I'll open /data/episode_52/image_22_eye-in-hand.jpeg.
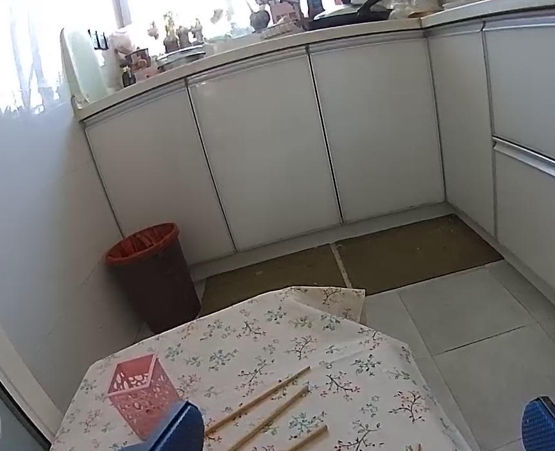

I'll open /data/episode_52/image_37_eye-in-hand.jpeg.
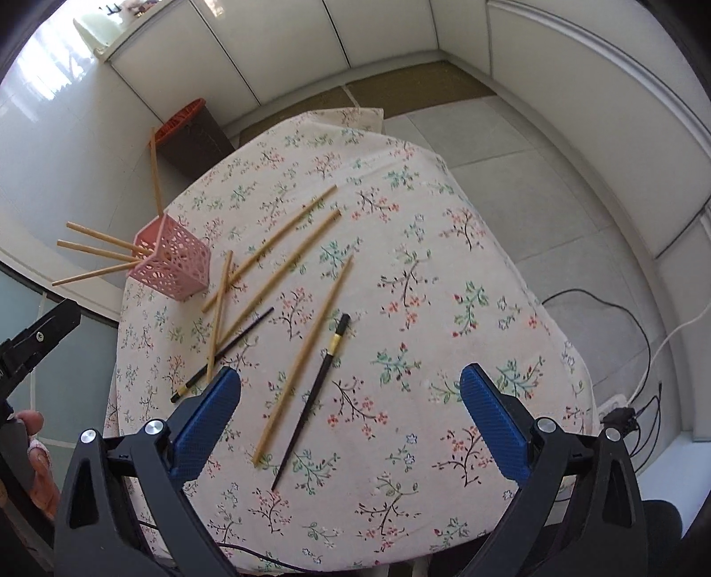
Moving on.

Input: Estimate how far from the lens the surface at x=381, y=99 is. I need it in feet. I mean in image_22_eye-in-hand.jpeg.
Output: approx. 4.2 ft
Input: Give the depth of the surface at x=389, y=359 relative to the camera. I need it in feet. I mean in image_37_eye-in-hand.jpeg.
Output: approx. 0.8 ft
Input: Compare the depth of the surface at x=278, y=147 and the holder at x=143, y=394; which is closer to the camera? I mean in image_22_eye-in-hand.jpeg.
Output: the holder at x=143, y=394
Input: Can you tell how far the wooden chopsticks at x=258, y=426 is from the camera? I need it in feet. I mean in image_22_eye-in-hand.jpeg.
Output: approx. 1.6 ft
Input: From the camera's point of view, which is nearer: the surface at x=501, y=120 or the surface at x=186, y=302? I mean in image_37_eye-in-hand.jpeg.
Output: the surface at x=186, y=302
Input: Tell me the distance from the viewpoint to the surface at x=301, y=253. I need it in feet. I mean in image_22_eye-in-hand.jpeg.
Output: approx. 4.9 ft
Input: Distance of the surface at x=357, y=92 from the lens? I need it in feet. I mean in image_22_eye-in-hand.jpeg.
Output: approx. 4.1 ft
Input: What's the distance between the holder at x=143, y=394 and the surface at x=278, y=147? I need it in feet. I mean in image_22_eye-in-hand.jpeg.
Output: approx. 3.3 ft
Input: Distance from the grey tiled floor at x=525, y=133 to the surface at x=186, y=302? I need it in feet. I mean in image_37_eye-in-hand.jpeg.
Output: approx. 3.1 ft
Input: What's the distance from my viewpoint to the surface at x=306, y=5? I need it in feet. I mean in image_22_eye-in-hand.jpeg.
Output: approx. 5.3 ft
